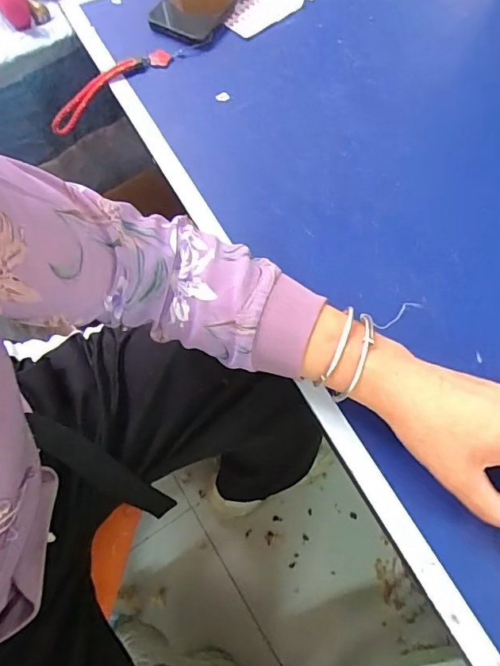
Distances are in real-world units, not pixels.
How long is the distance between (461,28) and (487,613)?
0.602m

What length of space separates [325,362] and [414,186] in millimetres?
246

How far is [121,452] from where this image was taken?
49.2cm

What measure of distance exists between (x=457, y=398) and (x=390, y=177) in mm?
263

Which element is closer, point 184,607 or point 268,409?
point 268,409

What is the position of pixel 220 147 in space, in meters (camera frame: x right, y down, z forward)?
(-0.031, -0.193, 0.483)

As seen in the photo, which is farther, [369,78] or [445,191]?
[369,78]

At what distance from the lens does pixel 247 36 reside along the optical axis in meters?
0.544

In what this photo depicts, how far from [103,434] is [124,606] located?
48.4cm

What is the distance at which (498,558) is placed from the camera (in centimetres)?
33.5

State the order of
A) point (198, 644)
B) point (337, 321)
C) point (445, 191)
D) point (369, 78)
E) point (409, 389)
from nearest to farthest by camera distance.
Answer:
point (409, 389) < point (337, 321) < point (445, 191) < point (369, 78) < point (198, 644)

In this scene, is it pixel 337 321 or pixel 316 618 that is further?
pixel 316 618

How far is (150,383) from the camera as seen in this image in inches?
19.59

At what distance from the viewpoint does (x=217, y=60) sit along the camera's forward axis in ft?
1.733

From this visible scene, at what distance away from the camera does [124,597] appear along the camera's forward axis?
81.4cm

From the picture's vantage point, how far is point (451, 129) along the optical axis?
0.490 metres

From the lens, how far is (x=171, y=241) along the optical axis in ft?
1.218

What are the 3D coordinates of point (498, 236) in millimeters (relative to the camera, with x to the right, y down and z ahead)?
(243, -95, 444)

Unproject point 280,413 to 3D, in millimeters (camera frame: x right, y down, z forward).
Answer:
(35, 88, 527)

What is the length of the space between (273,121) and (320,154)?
64 mm

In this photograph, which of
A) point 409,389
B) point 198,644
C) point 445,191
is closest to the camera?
point 409,389

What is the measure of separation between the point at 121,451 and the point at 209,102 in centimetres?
38.2

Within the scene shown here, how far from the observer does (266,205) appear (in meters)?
0.454
